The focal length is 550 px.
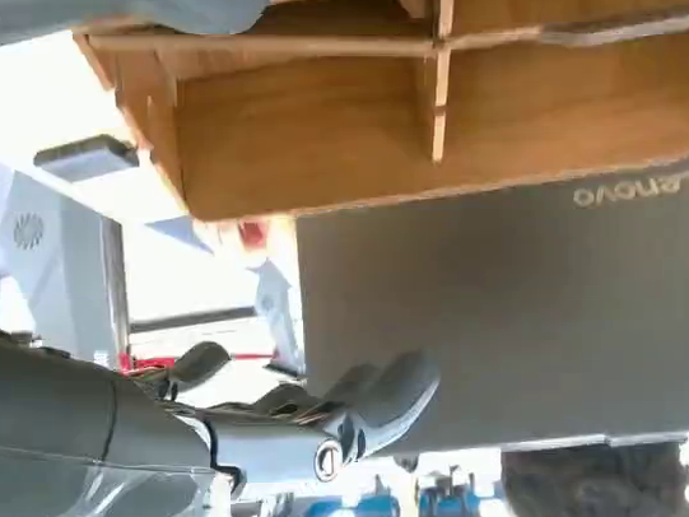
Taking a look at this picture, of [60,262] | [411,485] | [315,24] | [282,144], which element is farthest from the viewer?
[411,485]

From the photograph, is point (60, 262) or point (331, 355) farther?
point (60, 262)

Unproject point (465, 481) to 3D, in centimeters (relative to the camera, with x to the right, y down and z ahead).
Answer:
(42.3, 79.5, 199.5)

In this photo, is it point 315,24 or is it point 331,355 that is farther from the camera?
point 331,355

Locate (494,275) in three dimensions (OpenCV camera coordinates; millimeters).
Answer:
(75, 9, 290)

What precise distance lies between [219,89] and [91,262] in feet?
4.498

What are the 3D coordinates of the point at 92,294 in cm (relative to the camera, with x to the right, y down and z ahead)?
(-68.1, 9.8, 142.1)

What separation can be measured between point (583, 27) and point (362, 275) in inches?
6.41

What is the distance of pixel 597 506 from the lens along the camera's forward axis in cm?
61.1

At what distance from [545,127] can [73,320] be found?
138.4 cm

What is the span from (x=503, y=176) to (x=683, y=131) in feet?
0.218

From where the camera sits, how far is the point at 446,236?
0.302m

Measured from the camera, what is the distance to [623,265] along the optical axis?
0.285 metres

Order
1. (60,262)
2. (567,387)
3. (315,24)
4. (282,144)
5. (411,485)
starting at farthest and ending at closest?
(411,485) > (60,262) > (567,387) > (282,144) > (315,24)

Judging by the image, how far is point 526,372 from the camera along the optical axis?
268 mm

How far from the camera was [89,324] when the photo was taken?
139.1 centimetres

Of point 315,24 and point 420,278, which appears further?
point 420,278

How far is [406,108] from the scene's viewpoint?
21.8cm

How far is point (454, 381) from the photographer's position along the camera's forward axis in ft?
0.882

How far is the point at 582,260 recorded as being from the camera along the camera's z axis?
0.945ft

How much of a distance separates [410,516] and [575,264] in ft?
6.310

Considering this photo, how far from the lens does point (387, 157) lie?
0.214 m

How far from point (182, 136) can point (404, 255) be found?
136 millimetres
